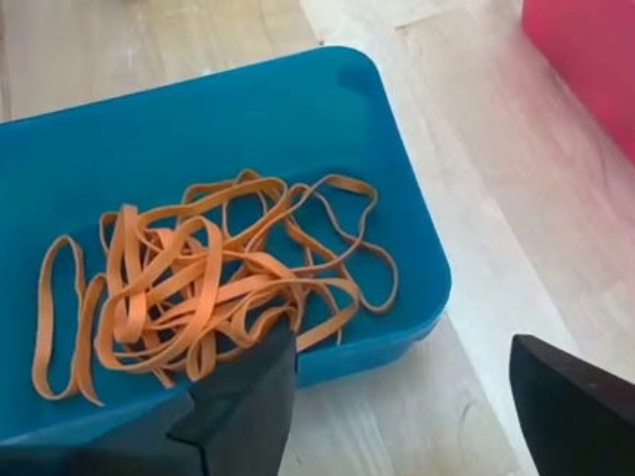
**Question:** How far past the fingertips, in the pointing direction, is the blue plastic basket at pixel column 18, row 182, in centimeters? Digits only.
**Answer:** 11.5

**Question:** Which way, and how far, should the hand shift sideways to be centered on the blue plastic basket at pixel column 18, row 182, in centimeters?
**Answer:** left 16.4

